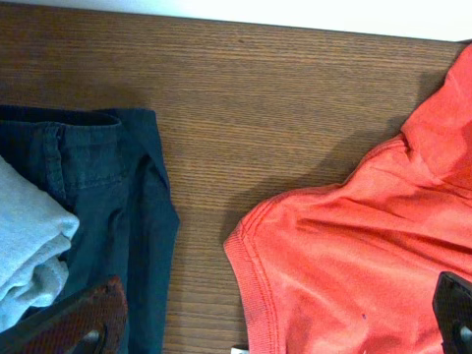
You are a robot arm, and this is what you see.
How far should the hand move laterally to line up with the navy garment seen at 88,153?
left by 0.115 m
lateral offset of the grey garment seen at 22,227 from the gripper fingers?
left by 0.128 m
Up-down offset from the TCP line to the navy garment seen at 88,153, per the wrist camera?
up by 0.002 m
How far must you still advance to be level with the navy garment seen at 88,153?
0.104 m
